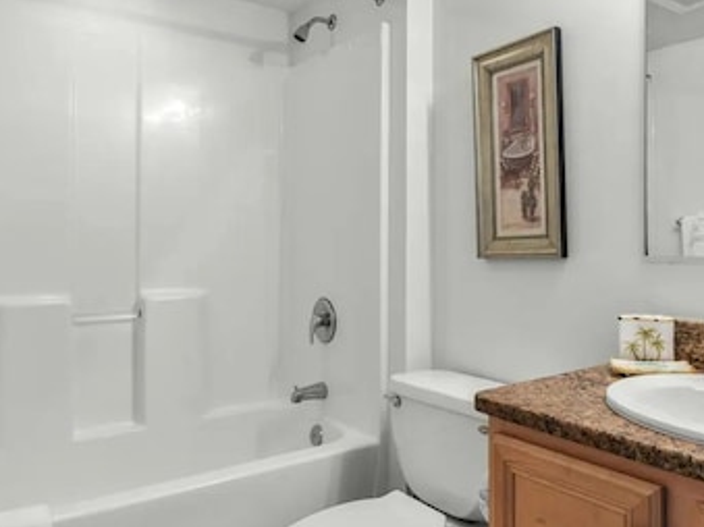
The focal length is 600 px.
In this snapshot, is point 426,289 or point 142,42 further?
point 142,42

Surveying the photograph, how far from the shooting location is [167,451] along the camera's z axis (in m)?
2.57

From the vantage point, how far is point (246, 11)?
278 cm

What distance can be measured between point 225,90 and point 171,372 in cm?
123

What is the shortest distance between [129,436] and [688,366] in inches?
81.2

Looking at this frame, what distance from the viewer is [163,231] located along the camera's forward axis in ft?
8.61

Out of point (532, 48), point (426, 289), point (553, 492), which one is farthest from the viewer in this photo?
point (426, 289)

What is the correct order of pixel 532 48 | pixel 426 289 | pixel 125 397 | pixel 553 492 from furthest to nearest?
1. pixel 125 397
2. pixel 426 289
3. pixel 532 48
4. pixel 553 492

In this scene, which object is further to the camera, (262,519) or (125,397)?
(125,397)

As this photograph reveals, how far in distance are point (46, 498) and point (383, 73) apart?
192 centimetres

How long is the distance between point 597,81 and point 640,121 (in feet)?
0.60

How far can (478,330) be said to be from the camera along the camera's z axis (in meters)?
1.94

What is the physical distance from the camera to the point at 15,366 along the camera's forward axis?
7.64 ft

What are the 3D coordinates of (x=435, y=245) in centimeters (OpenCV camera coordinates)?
(30, -6, 212)

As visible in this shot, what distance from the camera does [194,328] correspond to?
265 centimetres

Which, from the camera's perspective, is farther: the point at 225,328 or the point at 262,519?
the point at 225,328

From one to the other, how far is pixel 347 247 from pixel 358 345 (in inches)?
14.8

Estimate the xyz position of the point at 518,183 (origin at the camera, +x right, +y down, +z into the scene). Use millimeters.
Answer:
(503, -241, 1754)

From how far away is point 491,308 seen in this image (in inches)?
74.6

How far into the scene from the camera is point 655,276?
142 cm

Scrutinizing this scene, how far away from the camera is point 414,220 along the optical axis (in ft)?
6.86

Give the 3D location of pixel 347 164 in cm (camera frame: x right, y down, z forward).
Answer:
(-1, -38, 232)

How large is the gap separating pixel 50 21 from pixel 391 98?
132 cm
